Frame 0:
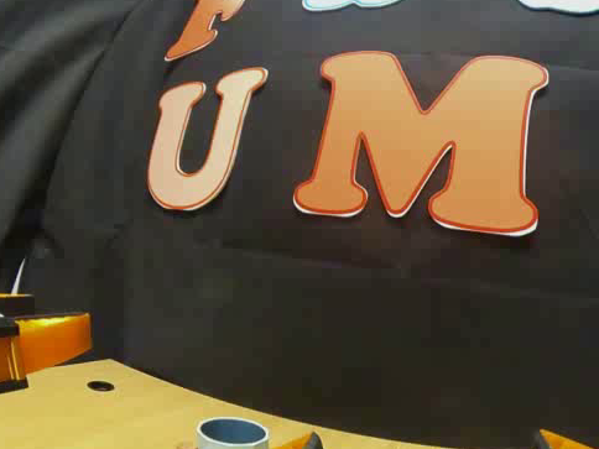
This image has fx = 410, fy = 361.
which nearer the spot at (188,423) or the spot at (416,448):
spot at (416,448)
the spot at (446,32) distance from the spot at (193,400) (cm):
83.9
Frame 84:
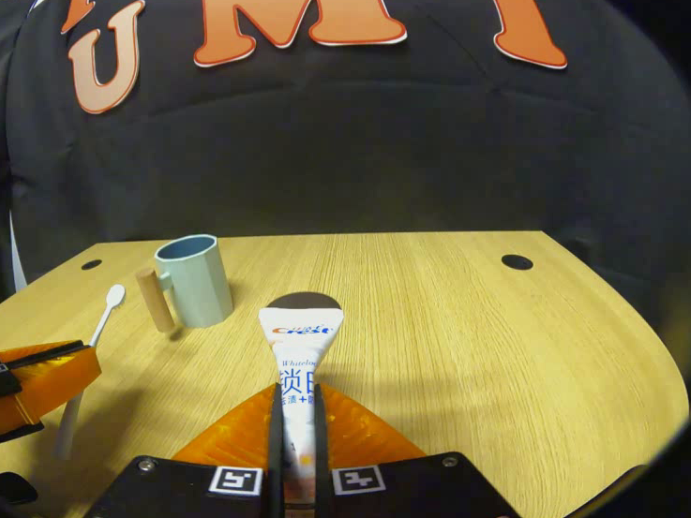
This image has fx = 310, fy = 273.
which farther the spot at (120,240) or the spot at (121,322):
spot at (120,240)
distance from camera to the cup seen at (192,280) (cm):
29.1
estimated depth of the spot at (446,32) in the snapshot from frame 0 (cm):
55.3
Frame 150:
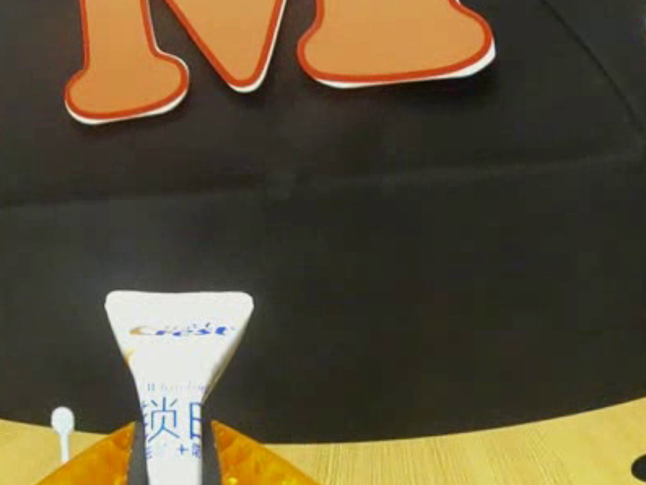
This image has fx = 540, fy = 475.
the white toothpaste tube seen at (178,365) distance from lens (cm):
14.5
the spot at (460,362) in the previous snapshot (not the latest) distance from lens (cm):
25.0
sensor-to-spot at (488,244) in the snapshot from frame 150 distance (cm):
40.3
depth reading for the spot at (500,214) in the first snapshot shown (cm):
46.5
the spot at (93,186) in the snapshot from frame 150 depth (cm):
42.8
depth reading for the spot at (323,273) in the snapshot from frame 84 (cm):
42.6
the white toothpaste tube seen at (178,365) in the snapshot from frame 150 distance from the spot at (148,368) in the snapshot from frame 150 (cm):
0.9
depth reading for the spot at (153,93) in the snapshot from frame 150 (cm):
39.6
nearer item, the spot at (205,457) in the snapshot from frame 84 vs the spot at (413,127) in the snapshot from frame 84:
spot at (205,457) in the snapshot from frame 84
